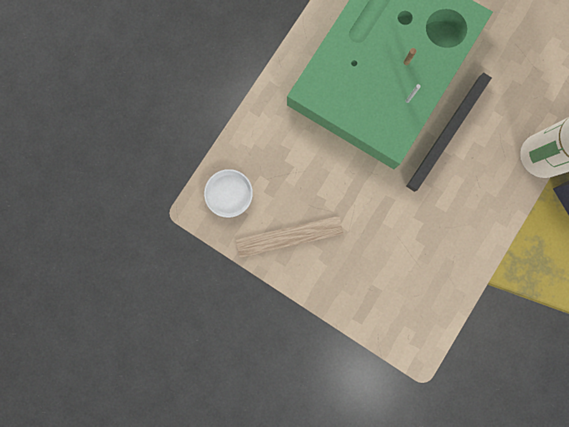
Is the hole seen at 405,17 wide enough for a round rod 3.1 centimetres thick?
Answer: Nope
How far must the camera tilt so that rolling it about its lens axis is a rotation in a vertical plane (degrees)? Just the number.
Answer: 84
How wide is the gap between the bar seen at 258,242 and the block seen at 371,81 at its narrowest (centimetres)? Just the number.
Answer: 8.1
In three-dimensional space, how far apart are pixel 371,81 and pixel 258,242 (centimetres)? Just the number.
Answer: 22.5
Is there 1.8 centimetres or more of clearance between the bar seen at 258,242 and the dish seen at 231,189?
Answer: Yep
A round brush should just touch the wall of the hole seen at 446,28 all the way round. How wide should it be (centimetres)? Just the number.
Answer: 4.8
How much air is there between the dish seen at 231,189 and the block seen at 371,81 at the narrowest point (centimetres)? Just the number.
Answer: 10.0
